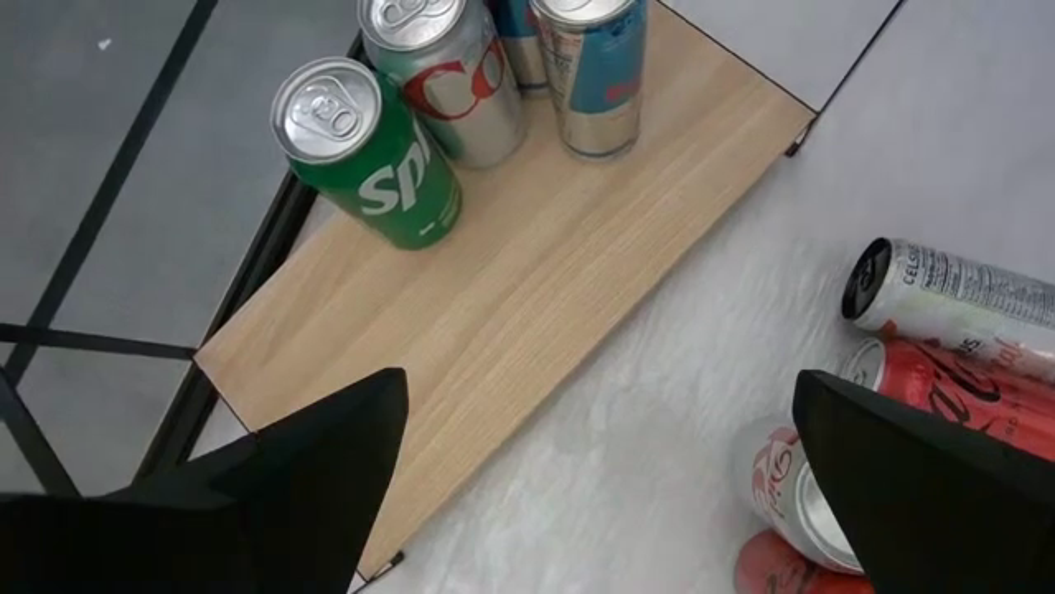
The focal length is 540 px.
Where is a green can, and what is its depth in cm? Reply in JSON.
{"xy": [353, 139], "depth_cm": 23.9}
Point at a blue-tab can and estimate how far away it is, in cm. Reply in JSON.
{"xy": [590, 30], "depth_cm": 22.3}
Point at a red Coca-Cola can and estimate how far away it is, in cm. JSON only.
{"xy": [973, 393], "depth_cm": 27.4}
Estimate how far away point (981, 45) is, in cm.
36.7
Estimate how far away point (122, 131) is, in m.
1.518
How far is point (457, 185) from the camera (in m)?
0.340
